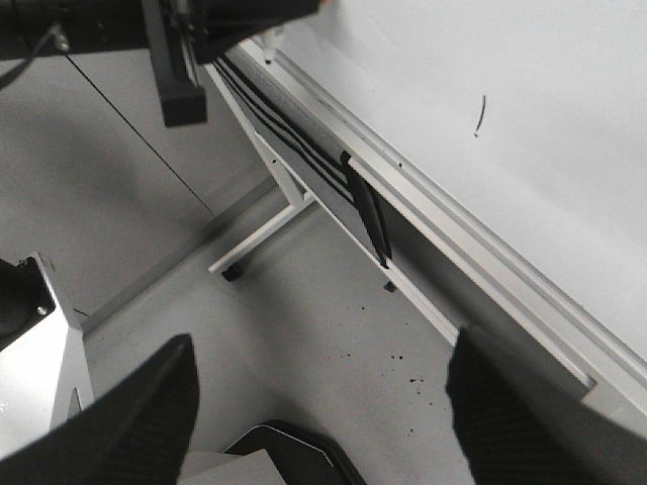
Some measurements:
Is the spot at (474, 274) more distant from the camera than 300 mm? Yes.
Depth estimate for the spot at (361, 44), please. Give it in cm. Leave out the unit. 29.7
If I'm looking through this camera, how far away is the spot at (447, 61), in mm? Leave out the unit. 232
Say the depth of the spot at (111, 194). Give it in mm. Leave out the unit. 1061
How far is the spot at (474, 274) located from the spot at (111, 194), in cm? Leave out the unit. 87.4
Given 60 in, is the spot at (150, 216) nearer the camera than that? Yes.
